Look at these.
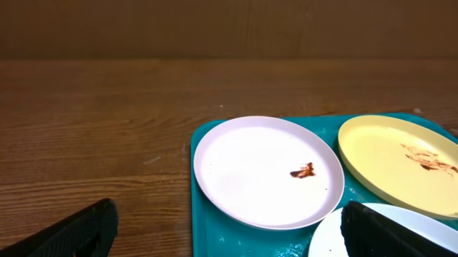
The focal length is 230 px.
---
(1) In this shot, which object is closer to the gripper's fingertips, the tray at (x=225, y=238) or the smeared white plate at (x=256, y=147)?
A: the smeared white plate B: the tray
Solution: B
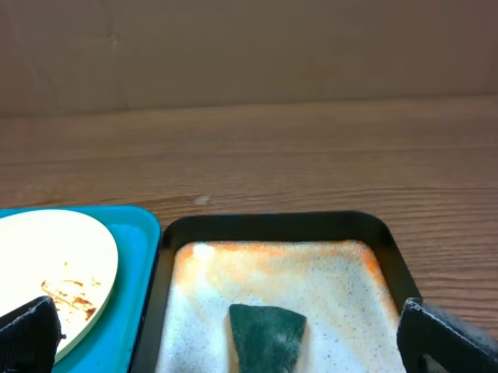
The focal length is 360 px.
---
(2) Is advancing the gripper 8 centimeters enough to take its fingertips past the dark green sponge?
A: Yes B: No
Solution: B
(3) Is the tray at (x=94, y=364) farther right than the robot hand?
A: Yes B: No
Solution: B
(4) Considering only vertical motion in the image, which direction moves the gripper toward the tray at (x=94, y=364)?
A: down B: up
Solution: A
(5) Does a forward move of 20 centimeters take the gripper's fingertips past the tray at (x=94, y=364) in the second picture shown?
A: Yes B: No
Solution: A
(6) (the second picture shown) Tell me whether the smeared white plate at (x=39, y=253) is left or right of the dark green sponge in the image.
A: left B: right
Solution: A
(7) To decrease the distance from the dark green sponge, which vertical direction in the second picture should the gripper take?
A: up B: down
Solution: B
